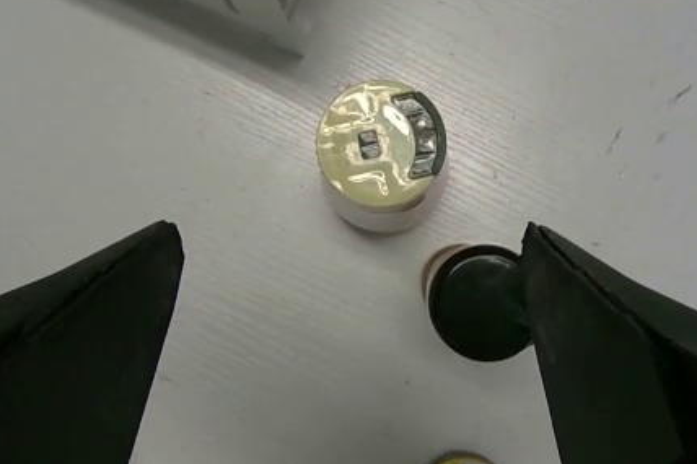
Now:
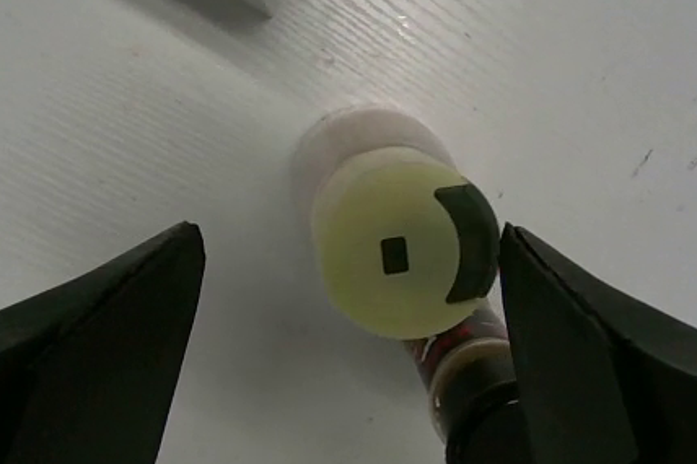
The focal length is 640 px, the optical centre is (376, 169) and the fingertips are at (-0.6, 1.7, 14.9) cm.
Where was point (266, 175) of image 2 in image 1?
[304, 173]
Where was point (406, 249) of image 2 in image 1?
[375, 138]
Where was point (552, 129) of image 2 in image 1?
[532, 120]
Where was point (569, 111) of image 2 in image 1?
[543, 104]
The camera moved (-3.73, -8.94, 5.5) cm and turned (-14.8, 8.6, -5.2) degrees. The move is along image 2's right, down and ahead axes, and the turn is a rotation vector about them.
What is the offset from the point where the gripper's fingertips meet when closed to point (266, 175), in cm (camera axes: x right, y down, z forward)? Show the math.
In image 1: (304, 173)
Lens distortion: small
Without the rotation = (304, 173) rotated by (14.8, -8.6, 5.2) degrees = (207, -10)
Parallax in y = -10 - 175 = -185 px
Pixels from centre = -10 - 169 = -179 px
Depth = (focal length · move down - pixels from centre · move ahead) / parallax = (640 · (-8.94) - (-179) · 5.5) / (-185) = (-5721.6 - (-984.5)) / (-185) = -4737.1 / (-185) = 25.6 cm
Right of the camera = (x - centre x) · depth / focal length = (266 - 376) · 25.6 / 640 = -4.4 cm
Down from the camera = (y - centre y) · depth / focal length = (175 - 169) · 25.6 / 640 = 0.2 cm
From the fingertips = (right, down, depth) - fingertips = (-4.4, 0.2, 25.6) - (-0.6, 1.7, 14.9) = (-3.8, -1.5, 10.7) cm
Would the fingertips close on that exact spot? no
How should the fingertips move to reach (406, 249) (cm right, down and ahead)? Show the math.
In image 1: (375, 138)
Lens distortion: small
Without the rotation = (375, 138) rotated by (14.8, -8.6, 5.2) degrees = (286, -40)
Parallax in y = -40 - 249 = -289 px
Pixels from centre = -40 - 169 = -209 px
Depth = (focal length · move down - pixels from centre · move ahead) / parallax = (640 · (-8.94) - (-209) · 5.5) / (-289) = (-5721.6 - (-1149.5)) / (-289) = -4572.1 / (-289) = 15.8 cm
Right of the camera = (x - centre x) · depth / focal length = (406 - 376) · 15.8 / 640 = 0.7 cm
Down from the camera = (y - centre y) · depth / focal length = (249 - 169) · 15.8 / 640 = 2.0 cm
From the fingertips = (right, down, depth) - fingertips = (0.7, 2.0, 15.8) - (-0.6, 1.7, 14.9) = (1.3, 0.3, 0.9) cm
Would the fingertips close on that exact spot? yes
